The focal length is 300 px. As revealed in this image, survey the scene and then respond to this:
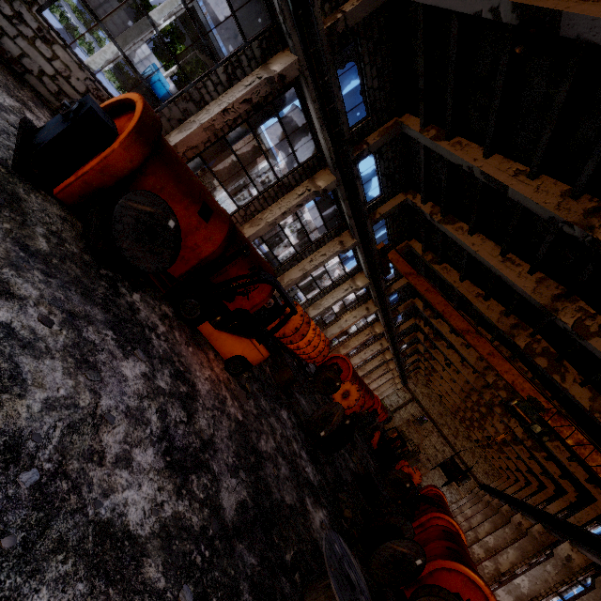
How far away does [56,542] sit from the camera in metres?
2.67

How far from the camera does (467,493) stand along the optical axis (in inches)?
1631

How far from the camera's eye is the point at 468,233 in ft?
46.5

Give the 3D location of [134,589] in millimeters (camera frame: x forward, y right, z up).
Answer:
(2951, -1628, -2836)

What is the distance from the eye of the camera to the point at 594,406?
13406 mm

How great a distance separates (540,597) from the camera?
14.2 meters

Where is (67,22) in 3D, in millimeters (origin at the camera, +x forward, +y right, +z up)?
(18625, -14463, 17257)

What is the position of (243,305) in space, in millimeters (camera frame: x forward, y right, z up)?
(10375, -1962, -178)

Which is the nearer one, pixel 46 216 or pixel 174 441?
pixel 174 441

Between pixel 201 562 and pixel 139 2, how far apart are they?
37.6 feet

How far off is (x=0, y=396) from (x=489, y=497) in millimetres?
44313

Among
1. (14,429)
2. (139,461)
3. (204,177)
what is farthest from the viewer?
(204,177)

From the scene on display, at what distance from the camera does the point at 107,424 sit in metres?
3.70

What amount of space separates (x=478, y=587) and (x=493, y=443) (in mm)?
33315

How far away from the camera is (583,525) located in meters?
17.9

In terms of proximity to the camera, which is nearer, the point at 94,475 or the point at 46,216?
the point at 94,475

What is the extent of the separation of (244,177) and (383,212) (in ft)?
65.4

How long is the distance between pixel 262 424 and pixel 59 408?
5015mm

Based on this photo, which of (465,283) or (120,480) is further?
(465,283)

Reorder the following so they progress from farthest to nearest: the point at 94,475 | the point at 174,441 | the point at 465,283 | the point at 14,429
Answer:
the point at 465,283 > the point at 174,441 > the point at 94,475 > the point at 14,429

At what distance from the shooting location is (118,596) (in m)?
2.81

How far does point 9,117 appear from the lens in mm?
5914

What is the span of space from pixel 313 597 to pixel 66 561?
4.02m
